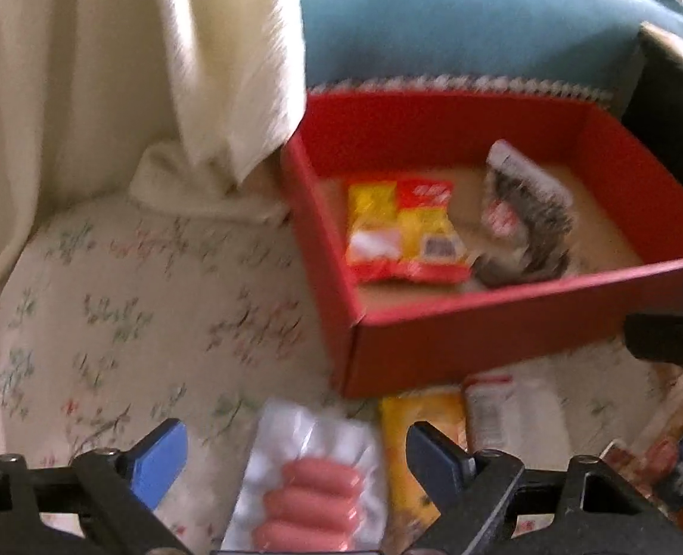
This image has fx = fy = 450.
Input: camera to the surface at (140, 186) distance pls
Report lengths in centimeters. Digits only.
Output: 30.4
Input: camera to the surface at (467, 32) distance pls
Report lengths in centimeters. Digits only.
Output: 28.0
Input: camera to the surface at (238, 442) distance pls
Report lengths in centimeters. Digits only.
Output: 20.3
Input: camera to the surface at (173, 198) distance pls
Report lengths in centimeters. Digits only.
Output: 29.9
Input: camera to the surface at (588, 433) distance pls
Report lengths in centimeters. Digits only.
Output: 21.7
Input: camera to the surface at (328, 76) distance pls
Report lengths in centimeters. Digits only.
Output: 27.6
